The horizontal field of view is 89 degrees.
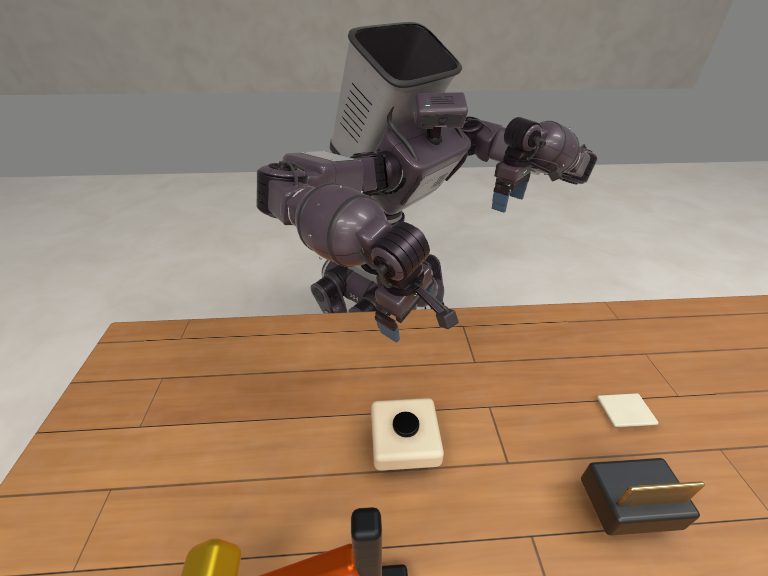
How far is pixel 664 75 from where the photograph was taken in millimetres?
6878

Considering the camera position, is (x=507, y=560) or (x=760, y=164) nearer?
(x=507, y=560)

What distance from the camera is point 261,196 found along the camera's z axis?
30.43 inches

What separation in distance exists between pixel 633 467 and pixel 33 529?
1.044 meters

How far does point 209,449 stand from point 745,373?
4.107 feet

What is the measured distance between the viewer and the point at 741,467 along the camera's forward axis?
0.776 meters

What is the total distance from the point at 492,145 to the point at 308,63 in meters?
6.210

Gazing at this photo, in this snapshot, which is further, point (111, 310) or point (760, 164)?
point (760, 164)

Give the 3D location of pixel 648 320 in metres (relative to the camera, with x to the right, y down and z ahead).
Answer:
(0.744, 0.091, 1.108)

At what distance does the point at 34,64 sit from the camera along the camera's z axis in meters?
6.140

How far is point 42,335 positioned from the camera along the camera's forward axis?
2132 millimetres

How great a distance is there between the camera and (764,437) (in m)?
0.827

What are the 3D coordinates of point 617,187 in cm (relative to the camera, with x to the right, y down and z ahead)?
(218.5, -94.0, 368.6)

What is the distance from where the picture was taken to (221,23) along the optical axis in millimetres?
5982

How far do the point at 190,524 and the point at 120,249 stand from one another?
8.872 feet

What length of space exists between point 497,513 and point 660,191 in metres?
3.955

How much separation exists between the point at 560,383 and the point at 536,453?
207 millimetres

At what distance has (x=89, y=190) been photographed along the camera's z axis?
356.9cm

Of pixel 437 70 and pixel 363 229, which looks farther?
pixel 437 70

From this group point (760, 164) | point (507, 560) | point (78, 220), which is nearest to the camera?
point (507, 560)

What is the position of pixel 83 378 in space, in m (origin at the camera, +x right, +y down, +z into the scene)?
(-0.715, 0.215, 0.937)

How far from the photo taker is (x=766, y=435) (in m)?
0.830

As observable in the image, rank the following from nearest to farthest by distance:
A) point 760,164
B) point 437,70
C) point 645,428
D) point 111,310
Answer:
1. point 645,428
2. point 437,70
3. point 111,310
4. point 760,164
